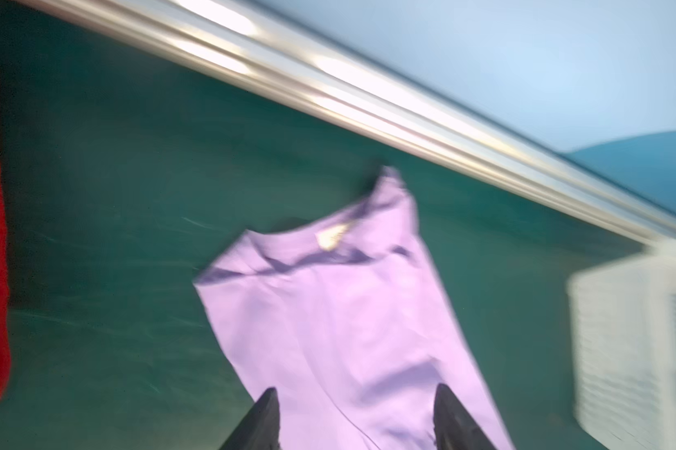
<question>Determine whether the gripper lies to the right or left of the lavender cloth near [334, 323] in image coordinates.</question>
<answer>right</answer>
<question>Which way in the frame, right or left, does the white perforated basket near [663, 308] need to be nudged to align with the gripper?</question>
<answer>left</answer>
